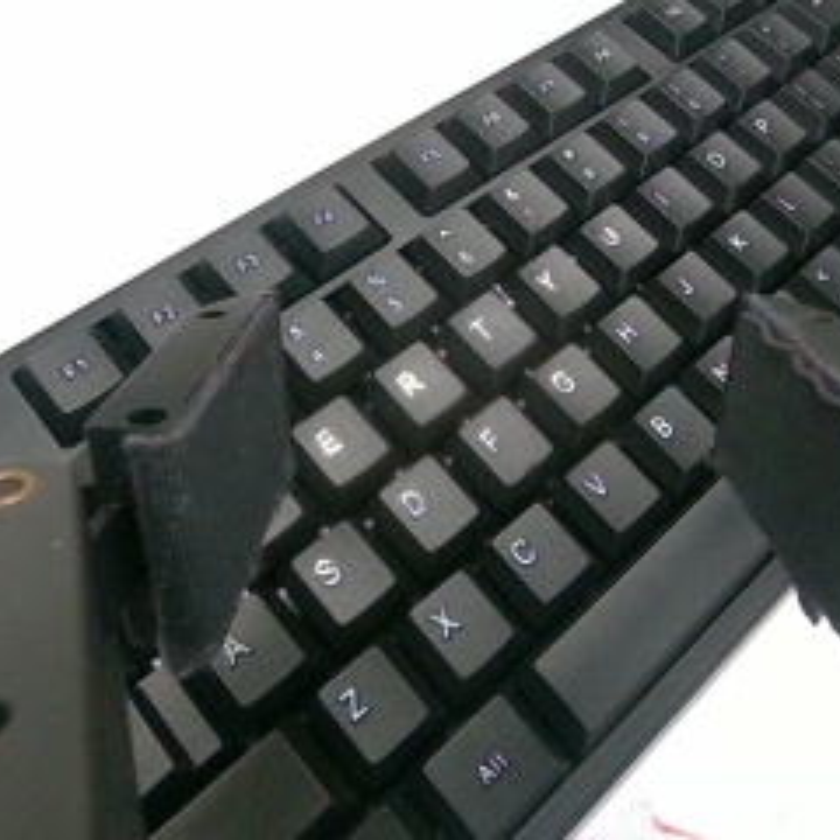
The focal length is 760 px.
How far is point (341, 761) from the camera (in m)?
0.117
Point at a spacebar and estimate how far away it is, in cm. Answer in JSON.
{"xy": [593, 673], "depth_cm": 12.6}
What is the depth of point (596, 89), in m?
0.188
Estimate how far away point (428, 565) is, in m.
0.130
